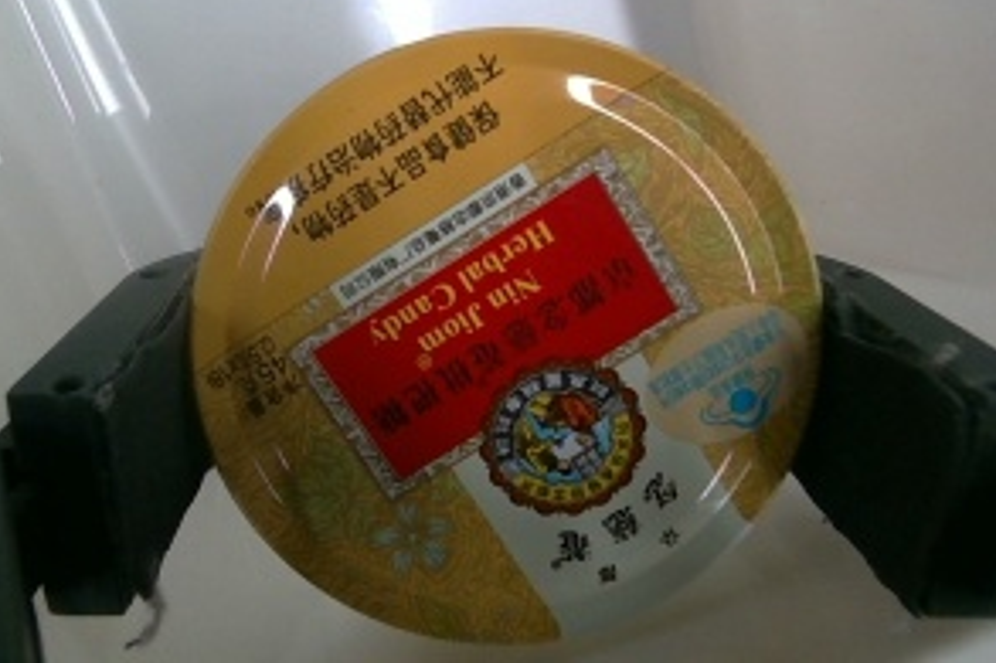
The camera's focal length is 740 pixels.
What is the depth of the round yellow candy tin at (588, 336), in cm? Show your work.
True span ~ 6.9 cm
Endpoints: (195, 336), (814, 336)
Span in the image = 814 - 195 = 619 px
Depth = focal length * true span / span in the image = 740 * 6.9 / 619 = 8.2 cm
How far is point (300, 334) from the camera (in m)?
0.081
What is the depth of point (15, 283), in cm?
16.8
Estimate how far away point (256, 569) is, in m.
0.195
